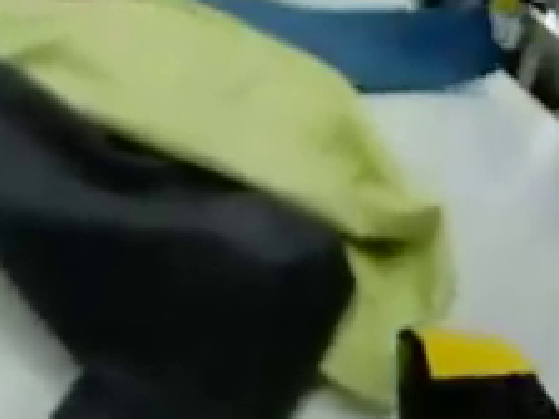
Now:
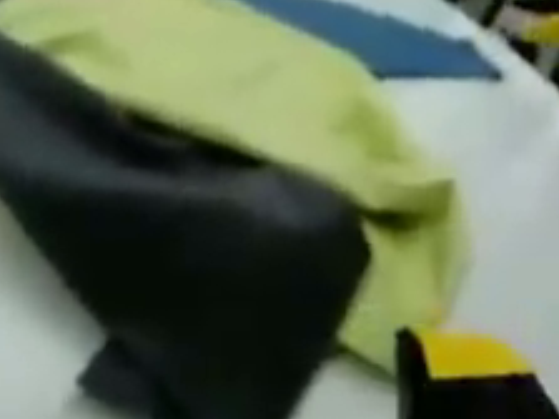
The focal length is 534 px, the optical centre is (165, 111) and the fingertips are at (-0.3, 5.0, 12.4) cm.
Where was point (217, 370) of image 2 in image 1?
[197, 405]
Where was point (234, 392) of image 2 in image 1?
out of view
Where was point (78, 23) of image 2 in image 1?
[53, 33]
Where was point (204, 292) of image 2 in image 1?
[184, 324]
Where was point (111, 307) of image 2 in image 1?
[86, 339]
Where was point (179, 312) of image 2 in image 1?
[157, 345]
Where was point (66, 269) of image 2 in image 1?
[38, 299]
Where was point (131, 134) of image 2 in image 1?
[108, 153]
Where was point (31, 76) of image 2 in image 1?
[4, 89]
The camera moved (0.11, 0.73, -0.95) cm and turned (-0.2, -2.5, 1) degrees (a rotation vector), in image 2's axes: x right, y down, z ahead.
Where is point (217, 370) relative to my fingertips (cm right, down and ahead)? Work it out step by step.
In image 1: (197, 405)
Lens distortion: too large to triangulate
Depth ≈ 16.0 cm
Right of the camera ≈ 1.7 cm
Down from the camera ≈ 8.5 cm
From the fingertips = (right, down, depth) - fingertips = (1.7, 8.5, 16.0) - (-0.3, 5.0, 12.4) = (2.0, 3.5, 3.6) cm
Is that point where the fingertips would close? no
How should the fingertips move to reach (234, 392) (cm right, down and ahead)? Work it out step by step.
In image 1: out of view, so can't triangulate
Depth ≈ 15.7 cm
Right of the camera ≈ 2.2 cm
Down from the camera ≈ 9.2 cm
From the fingertips = (right, down, depth) - fingertips = (2.2, 9.2, 15.7) - (-0.3, 5.0, 12.4) = (2.5, 4.2, 3.3) cm
Is that point where the fingertips would close? no
